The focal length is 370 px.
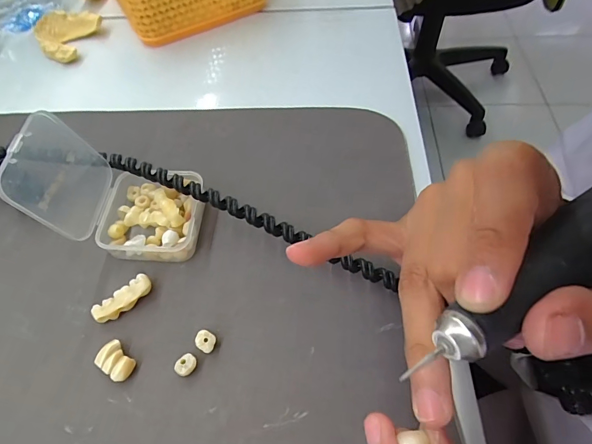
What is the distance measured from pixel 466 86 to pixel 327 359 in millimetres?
1444

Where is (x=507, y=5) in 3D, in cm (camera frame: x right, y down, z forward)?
(52.2, -53.9, 96.8)

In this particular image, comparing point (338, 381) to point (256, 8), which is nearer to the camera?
point (338, 381)

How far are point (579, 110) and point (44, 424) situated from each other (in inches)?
68.14

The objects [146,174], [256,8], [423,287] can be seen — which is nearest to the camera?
[423,287]

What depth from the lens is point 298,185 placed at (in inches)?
9.50

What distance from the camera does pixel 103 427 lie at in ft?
0.535

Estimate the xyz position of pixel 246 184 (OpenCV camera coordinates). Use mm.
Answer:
(-33, -25, 243)

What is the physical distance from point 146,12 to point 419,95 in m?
1.299

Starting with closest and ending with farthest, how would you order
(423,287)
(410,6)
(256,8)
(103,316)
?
(423,287)
(103,316)
(256,8)
(410,6)

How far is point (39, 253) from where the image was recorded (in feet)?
0.697

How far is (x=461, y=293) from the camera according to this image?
11.6 centimetres

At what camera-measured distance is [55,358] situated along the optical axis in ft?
0.595

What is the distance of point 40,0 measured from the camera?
0.363 metres

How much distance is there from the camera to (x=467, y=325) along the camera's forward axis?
11.1 centimetres

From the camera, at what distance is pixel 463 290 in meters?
0.115

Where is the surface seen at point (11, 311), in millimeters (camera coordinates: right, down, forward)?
(-157, 50, 195)

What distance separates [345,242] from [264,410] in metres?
0.086

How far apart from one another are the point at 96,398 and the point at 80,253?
0.277ft

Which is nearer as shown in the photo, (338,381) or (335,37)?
(338,381)

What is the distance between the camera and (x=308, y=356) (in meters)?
0.185

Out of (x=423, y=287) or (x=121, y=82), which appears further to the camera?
(x=121, y=82)

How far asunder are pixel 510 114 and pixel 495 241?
1.472 meters
